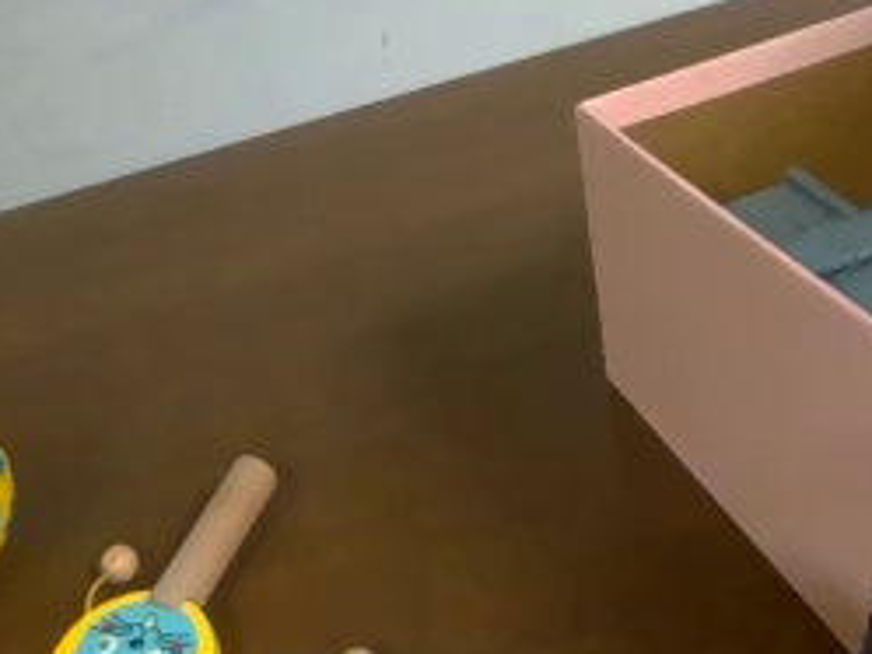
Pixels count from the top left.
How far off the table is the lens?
24.8 centimeters
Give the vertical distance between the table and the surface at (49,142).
3.0 centimeters
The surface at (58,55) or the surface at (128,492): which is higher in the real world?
the surface at (58,55)
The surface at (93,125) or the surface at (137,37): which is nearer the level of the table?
the surface at (93,125)
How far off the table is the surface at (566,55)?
0.0 centimeters
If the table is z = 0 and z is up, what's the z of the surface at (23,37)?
8.8 centimeters
